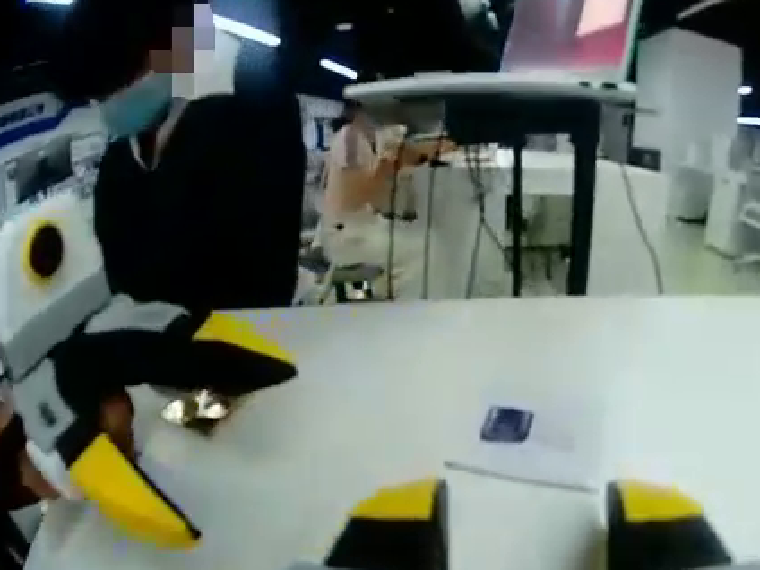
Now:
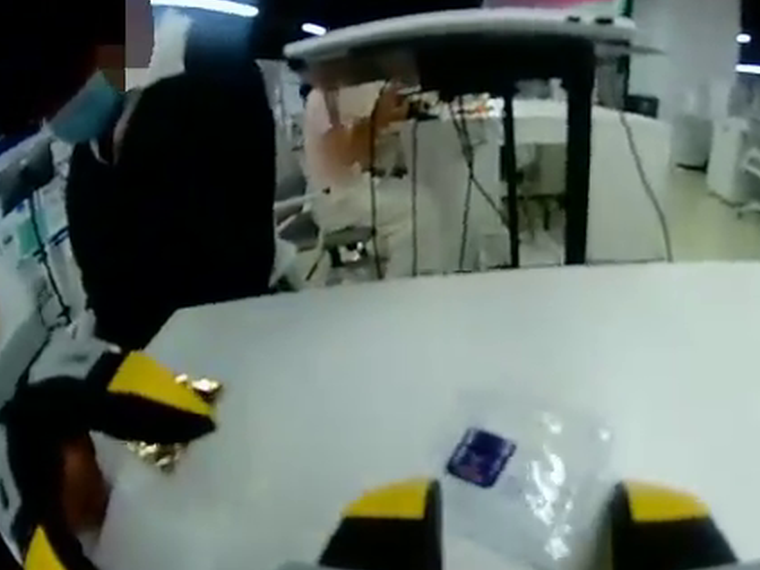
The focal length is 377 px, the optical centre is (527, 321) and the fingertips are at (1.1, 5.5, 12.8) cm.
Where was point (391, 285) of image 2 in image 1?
[418, 305]
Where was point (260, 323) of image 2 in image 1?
[293, 329]
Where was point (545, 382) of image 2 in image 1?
[550, 391]
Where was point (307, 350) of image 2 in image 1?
[340, 352]
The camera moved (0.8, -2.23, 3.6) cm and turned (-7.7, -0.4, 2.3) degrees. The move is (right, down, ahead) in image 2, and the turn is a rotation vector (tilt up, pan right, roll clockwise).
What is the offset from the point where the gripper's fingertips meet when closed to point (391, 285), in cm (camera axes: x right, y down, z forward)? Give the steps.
Same point in image 1: (418, 305)
Lens distortion: too large to triangulate
Depth ~ 24.8 cm
Right of the camera ~ -9.4 cm
Down from the camera ~ -2.5 cm
From the fingertips = (right, down, depth) - fingertips = (-9.4, -2.5, 24.8) - (1.1, 5.5, 12.8) = (-10.5, -8.0, 12.0) cm
If I closed now, would that point be between the fingertips? no
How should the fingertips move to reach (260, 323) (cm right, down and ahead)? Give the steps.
Same point in image 1: (293, 329)
Lens distortion: too large to triangulate
Depth ~ 21.3 cm
Right of the camera ~ -18.4 cm
Down from the camera ~ 0.1 cm
From the fingertips = (right, down, depth) - fingertips = (-18.4, 0.1, 21.3) - (1.1, 5.5, 12.8) = (-19.5, -5.4, 8.5) cm
If I closed now, would that point be between the fingertips? no
